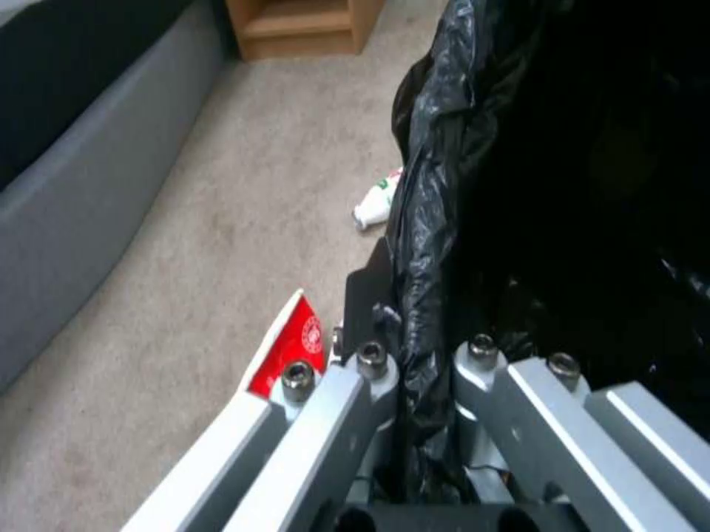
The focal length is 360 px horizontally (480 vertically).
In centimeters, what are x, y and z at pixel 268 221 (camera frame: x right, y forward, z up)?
(-16.5, 68.7, 6.8)

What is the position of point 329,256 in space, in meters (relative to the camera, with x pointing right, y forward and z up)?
(-0.043, 0.606, 0.016)

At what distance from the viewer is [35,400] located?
54.8 cm

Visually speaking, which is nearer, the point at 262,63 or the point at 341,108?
the point at 341,108

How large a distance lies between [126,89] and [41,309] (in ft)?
1.13

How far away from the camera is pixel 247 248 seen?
65.5cm

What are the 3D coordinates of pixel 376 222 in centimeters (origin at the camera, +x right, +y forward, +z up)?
(3.7, 62.1, 6.0)

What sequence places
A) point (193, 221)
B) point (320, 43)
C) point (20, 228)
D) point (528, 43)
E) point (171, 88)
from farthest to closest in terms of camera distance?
point (320, 43)
point (171, 88)
point (193, 221)
point (20, 228)
point (528, 43)

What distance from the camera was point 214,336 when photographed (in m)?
0.56

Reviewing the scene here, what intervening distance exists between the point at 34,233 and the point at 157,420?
309 millimetres

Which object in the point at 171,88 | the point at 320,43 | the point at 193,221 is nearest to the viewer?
the point at 193,221

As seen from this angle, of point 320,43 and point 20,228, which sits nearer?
point 20,228

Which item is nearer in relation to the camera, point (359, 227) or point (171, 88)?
point (359, 227)

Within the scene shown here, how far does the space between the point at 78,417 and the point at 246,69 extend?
85.5 cm

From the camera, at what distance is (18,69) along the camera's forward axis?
21.29 inches

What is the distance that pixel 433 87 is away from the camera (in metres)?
0.12

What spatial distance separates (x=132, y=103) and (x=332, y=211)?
44.3cm

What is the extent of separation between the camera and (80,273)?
2.079 ft

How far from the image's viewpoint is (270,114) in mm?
924

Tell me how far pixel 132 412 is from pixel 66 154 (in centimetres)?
34.7

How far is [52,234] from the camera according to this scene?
581mm

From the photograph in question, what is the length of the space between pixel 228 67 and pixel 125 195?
562mm

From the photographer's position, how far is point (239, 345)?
21.18 inches
